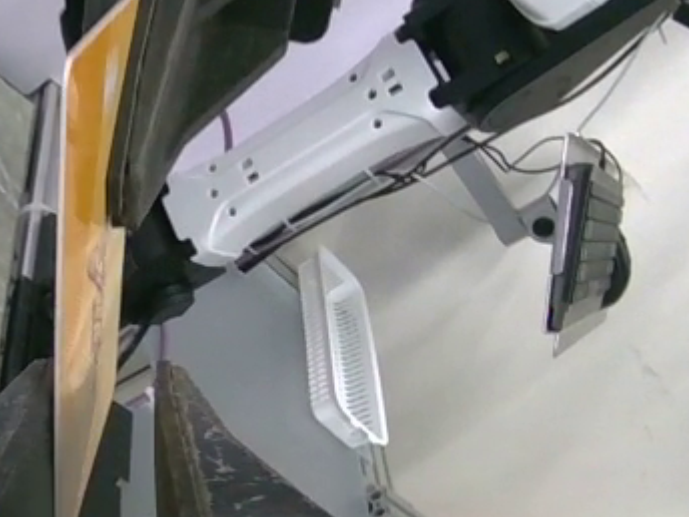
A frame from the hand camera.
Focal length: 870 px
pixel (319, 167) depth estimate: 22.1 in
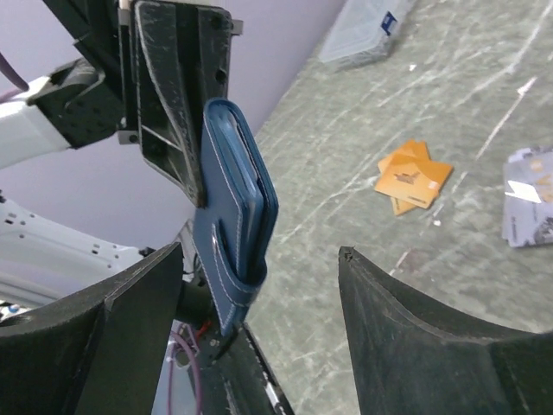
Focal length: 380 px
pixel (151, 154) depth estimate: 10.2 in
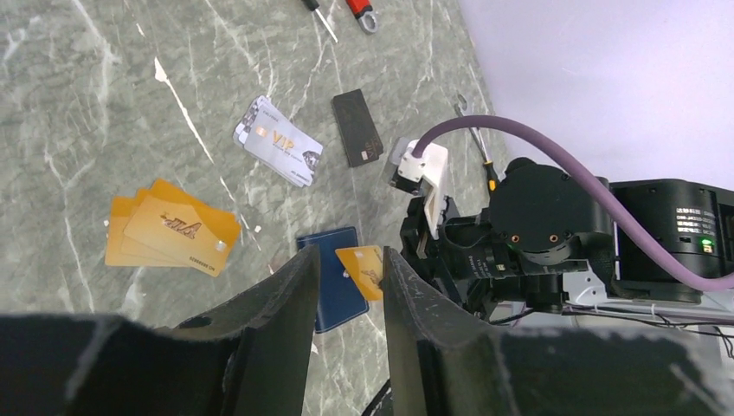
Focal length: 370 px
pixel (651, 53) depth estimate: 24.2 in
